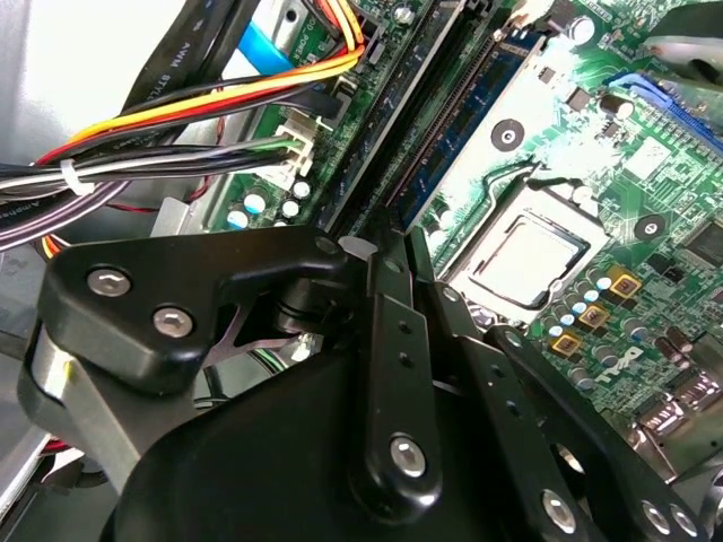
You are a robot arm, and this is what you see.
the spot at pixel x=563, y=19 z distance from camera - 12.6 centimetres
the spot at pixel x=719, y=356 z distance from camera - 21.1 centimetres
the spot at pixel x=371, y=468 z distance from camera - 6.1 centimetres
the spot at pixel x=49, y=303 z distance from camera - 6.8 centimetres
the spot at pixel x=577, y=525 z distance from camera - 6.4 centimetres
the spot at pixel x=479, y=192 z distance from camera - 17.1 centimetres
